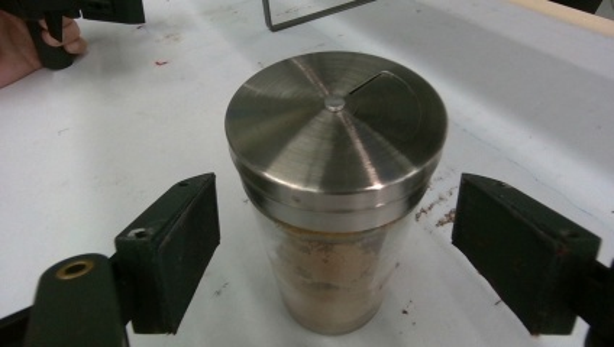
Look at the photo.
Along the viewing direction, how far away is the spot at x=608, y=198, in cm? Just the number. 16.7
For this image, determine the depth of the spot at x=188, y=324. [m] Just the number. 0.137
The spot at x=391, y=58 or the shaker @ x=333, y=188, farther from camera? spot at x=391, y=58
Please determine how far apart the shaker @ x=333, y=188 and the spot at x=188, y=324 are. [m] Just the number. 0.117
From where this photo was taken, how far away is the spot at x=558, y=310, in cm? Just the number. 6.6
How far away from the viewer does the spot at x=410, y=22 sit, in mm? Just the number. 320
